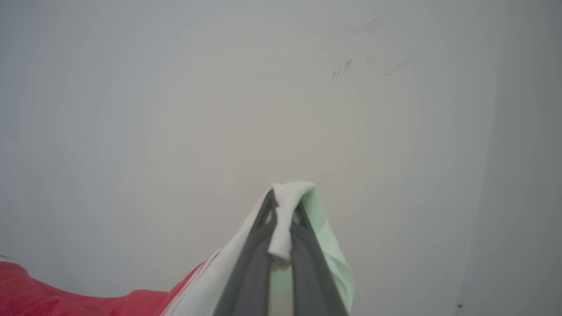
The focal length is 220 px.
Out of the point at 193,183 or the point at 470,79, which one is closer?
the point at 470,79

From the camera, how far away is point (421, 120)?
0.34 meters

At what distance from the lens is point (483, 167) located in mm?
343

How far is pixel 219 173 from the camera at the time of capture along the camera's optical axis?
1.409 feet

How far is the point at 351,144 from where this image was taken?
0.37 meters

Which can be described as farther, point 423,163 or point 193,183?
point 193,183

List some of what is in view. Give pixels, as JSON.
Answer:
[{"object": "garment", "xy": [285, 219]}]

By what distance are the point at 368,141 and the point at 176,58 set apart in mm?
373

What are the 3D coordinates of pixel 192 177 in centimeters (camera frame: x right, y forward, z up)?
(-17.7, 43.9, -4.2)

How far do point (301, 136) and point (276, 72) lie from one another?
0.388 feet

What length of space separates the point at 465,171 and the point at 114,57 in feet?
2.17

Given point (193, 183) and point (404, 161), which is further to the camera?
point (193, 183)

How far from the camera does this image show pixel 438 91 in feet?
1.08

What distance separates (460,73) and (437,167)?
0.486ft

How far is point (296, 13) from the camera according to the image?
0.35m

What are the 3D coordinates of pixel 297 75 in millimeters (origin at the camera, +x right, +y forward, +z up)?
(28, 365, 138)

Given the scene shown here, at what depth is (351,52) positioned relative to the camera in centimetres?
34.3

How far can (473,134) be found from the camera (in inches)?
13.18
